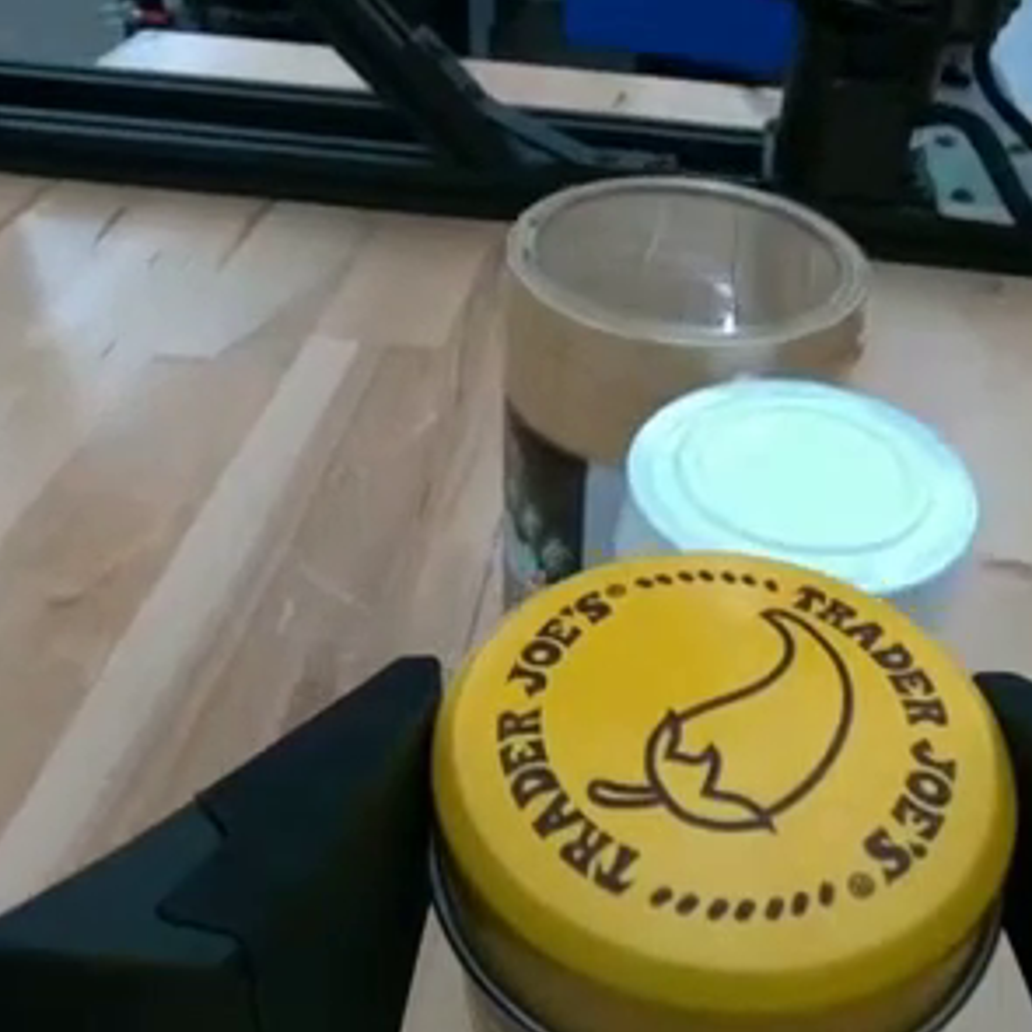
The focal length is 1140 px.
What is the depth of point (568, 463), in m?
0.180
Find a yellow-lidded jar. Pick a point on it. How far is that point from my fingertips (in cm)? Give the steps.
Where the fingertips would meet: at (716, 717), depth ~ 10.9 cm
Yellow-lidded jar: at (722, 781), depth ~ 8.7 cm
Ahead = object depth - fingertip depth = 8.7 - 10.9 = -2.2 cm
Right of the fingertips ~ -0.2 cm
Down from the fingertips ~ 0.1 cm
Distance = sqrt(ahead**2 + right**2 + down**2) = sqrt((-2.2)**2 + (-0.2)**2 + 0.1**2) = 2.2 cm
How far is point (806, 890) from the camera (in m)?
0.081
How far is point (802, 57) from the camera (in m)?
0.411
